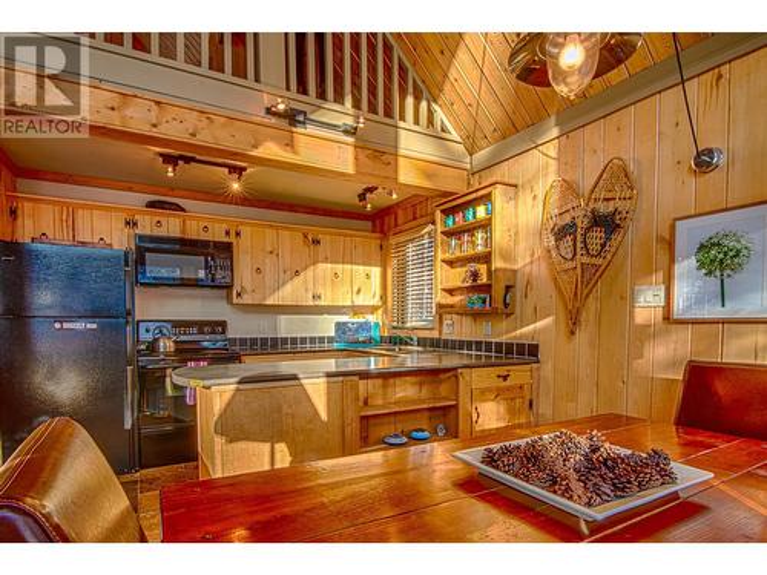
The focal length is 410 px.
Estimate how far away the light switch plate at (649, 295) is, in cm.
217.4
